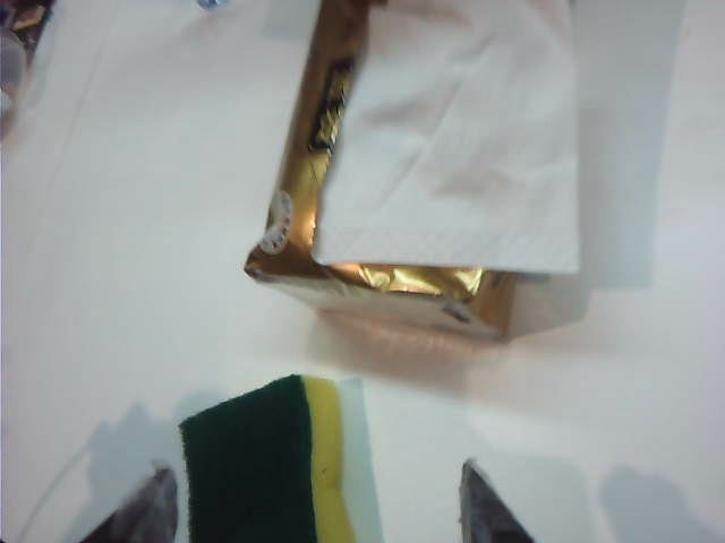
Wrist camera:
<question>how far is the sponge off the gripper centerline, left or right?
A) right 4 centimetres B) left 4 centimetres</question>
<answer>B) left 4 centimetres</answer>
<question>In gripper-forward terms, how far away is the sponge from the tips?
A) 8 centimetres B) 34 centimetres C) 16 centimetres</question>
<answer>A) 8 centimetres</answer>
